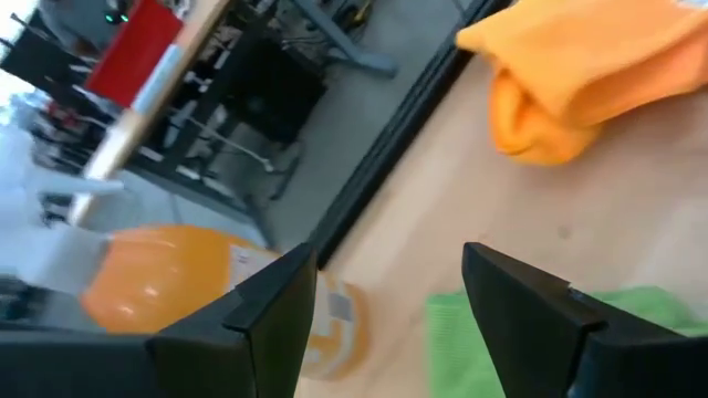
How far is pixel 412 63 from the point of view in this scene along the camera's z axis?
75.44 inches

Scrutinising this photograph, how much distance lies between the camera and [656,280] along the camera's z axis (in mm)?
197

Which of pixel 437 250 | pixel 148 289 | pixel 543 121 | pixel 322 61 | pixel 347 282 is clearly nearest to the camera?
pixel 148 289

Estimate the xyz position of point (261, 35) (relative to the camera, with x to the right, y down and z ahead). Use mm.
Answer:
(-557, -977, 2085)

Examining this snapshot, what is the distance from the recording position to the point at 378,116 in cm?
187.4

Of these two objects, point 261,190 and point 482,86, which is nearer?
point 482,86

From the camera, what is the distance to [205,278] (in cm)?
20.0

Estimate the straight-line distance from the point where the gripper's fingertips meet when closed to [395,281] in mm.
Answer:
211

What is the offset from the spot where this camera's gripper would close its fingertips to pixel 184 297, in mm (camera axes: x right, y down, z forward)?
(-105, 33, 86)

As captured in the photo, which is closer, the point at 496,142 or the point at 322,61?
the point at 496,142

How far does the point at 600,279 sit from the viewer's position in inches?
8.43

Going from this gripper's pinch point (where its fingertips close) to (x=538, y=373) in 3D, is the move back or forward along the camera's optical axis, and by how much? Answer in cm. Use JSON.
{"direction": "back", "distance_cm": 4.0}

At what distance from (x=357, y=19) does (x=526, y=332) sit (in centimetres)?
274.3

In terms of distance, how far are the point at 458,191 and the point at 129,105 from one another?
1934 millimetres

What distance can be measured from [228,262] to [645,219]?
25.0 centimetres

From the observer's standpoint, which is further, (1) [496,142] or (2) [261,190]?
(2) [261,190]

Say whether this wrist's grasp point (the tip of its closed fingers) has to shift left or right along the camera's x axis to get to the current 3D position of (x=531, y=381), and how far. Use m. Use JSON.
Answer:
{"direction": "right", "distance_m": 0.025}

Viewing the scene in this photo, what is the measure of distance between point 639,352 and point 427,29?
220.0 cm

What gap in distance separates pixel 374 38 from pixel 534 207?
2.32 m

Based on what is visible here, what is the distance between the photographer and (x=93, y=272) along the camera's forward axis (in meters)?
0.19

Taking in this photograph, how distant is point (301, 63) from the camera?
7.413 ft

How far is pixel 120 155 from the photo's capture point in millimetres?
1446

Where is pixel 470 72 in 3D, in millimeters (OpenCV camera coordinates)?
(118, -136, 371)

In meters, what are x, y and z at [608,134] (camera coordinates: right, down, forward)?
(0.177, -0.048, 0.249)

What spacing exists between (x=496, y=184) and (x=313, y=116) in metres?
2.15

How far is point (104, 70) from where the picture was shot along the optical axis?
166.0cm

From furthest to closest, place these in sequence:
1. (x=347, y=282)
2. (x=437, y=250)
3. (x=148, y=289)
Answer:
1. (x=347, y=282)
2. (x=437, y=250)
3. (x=148, y=289)
